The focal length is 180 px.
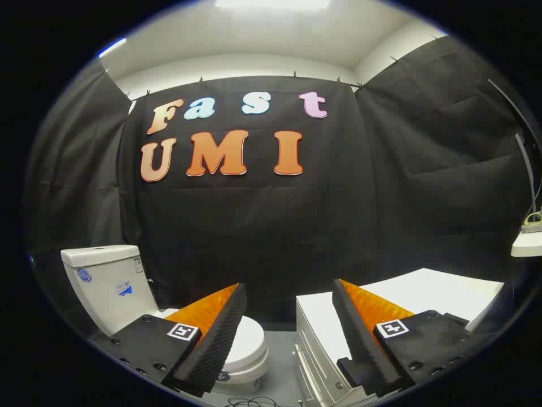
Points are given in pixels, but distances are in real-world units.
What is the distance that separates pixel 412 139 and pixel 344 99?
0.74m

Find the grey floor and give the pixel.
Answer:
(279,368)

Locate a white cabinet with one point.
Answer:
(432, 294)

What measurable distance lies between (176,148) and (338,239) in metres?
1.47

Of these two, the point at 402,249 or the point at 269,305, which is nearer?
the point at 402,249

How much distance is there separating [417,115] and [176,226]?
6.336ft

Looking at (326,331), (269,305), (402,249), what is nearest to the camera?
(326,331)

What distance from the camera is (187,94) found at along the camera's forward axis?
126.8cm

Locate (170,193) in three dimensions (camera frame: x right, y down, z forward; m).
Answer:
(-0.779, -0.089, 1.251)

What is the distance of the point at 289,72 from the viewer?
4.152 ft

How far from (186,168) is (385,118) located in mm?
1572

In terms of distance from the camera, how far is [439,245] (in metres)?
0.67

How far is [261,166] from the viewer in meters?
1.22

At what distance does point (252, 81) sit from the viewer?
1.25 metres

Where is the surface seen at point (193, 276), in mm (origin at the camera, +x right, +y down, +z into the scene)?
(-621, 637, 1218)

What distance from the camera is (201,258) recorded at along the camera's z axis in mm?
1221

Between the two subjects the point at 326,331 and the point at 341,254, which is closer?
the point at 326,331

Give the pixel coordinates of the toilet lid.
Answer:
(249, 341)

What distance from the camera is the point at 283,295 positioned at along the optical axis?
1.18 m

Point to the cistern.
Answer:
(107, 285)

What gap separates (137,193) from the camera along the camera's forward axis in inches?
50.41
